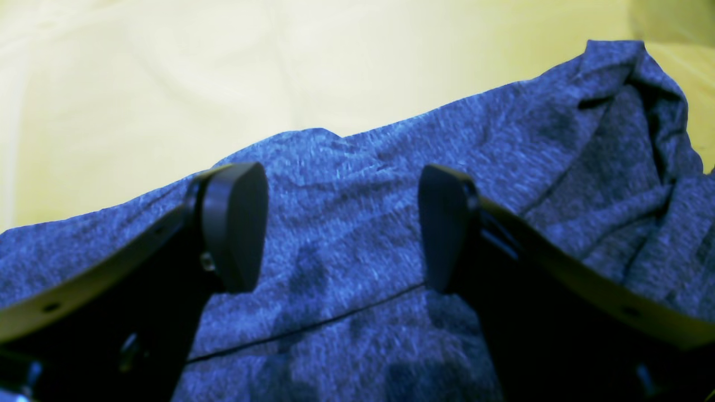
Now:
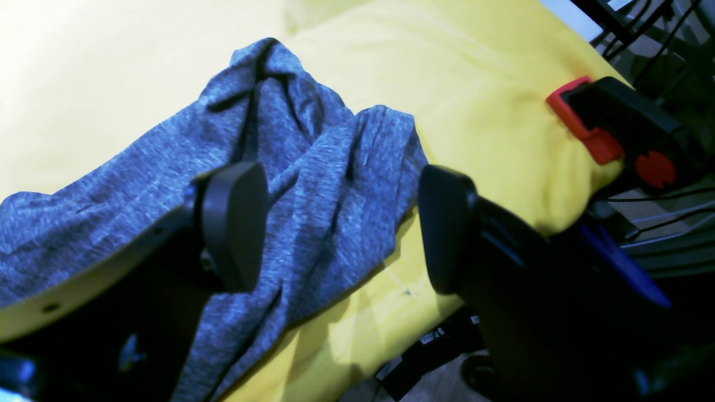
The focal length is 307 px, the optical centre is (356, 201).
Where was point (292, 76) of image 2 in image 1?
[674, 97]
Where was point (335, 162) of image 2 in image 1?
[710, 218]
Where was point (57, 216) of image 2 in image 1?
[356, 163]
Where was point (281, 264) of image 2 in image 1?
hidden
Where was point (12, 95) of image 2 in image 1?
[309, 21]
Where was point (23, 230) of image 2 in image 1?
[320, 166]
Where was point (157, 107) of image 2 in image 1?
[458, 77]
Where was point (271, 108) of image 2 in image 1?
[625, 121]
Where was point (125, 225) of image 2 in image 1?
hidden
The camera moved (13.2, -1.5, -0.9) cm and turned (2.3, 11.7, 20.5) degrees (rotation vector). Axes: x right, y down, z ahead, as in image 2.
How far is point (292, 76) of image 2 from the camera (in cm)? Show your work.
Match in image 1: (674, 97)
Lens distortion: small
Without the rotation = (674, 97) rotated by (-2.3, -11.7, -20.5) degrees = (520, 47)
Disparity in x = 520 - 292 = 228 px
Pixels from centre = 520 - 356 = 164 px
Depth = (focal length * move right - pixels from centre * move ahead) / disparity = (307 * 13.2 - 164 * (-0.9)) / 228 = (4052.4 - (-147.6)) / 228 = 4200 / 228 = 18.4 cm
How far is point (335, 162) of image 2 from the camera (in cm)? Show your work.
Match in image 1: (710, 218)
Lens distortion: too large to triangulate
Depth by eye: about 17.1 cm
